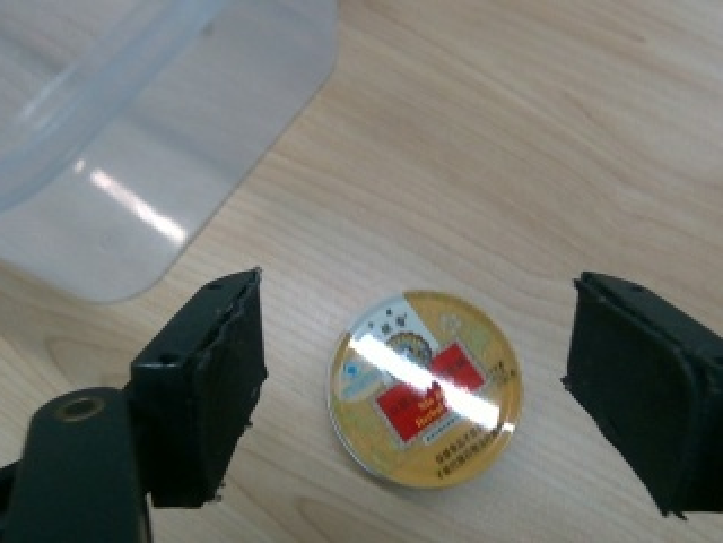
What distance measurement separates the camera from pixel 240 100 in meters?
0.236

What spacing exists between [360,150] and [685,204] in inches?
6.16

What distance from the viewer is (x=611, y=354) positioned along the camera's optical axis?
0.086 m

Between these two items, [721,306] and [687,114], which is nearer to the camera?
[721,306]

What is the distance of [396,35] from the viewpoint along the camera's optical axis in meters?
0.254

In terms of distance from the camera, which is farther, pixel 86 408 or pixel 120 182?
pixel 120 182

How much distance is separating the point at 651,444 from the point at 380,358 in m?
0.110

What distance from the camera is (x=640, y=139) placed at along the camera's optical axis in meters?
0.239

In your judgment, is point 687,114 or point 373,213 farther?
point 687,114

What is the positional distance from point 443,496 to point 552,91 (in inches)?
7.78

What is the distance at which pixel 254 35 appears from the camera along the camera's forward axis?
248 millimetres

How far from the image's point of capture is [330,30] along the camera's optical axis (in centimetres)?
25.1

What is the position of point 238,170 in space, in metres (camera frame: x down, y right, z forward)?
(-0.046, -0.056, 0.224)

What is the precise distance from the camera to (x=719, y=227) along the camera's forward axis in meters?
0.225

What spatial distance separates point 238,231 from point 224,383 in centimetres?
14.3

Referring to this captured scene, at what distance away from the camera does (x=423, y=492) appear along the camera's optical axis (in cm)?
18.3

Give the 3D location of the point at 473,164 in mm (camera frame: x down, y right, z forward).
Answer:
(-51, 53, 230)
